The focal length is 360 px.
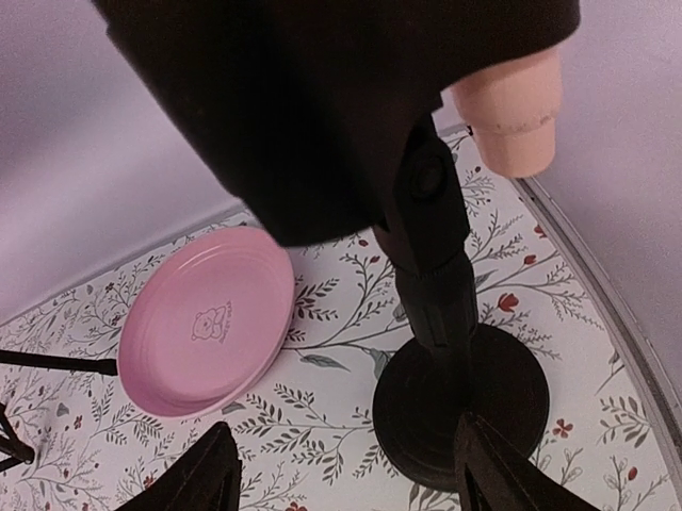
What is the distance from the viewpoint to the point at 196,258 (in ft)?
1.172

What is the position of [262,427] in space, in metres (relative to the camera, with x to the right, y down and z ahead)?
(-0.058, 0.126, 0.238)

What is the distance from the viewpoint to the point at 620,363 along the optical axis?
17.8 centimetres

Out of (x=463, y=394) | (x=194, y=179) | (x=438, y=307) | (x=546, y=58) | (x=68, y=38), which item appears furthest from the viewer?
(x=194, y=179)

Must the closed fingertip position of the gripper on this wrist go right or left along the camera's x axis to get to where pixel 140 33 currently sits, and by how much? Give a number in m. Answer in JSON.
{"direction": "left", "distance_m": 0.024}

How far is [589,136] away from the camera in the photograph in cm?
22.1

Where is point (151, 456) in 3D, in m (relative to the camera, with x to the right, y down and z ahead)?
(-0.161, 0.172, 0.245)

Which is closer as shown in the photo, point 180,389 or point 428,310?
point 428,310

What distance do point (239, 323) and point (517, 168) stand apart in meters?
0.265

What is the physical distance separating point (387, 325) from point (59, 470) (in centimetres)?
38.2

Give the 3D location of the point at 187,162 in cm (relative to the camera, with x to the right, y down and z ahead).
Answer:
(-18.6, -10.9, 39.9)

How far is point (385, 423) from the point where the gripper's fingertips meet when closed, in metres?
0.125

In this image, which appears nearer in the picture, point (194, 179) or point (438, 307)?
point (438, 307)

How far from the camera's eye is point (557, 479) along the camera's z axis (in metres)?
0.153

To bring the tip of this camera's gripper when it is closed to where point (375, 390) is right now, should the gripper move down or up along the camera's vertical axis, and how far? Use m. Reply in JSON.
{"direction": "down", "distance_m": 0.035}

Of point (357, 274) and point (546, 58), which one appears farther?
point (357, 274)

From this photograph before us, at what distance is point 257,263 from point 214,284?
52 mm

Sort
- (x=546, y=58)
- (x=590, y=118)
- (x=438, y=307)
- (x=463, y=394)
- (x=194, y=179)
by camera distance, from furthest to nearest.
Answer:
(x=194, y=179)
(x=590, y=118)
(x=463, y=394)
(x=438, y=307)
(x=546, y=58)

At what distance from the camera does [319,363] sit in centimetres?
25.9

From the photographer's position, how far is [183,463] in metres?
0.067

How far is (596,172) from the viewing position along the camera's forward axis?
22.9 centimetres

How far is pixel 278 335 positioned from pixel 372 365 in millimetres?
70

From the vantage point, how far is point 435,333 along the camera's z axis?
0.113 metres

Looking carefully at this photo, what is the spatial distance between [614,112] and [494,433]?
22.4 centimetres

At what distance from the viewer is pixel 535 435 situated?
166mm

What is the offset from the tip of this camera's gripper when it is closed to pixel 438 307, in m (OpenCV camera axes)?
(0.026, -0.037, 0.006)

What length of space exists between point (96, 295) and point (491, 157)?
51.8 cm
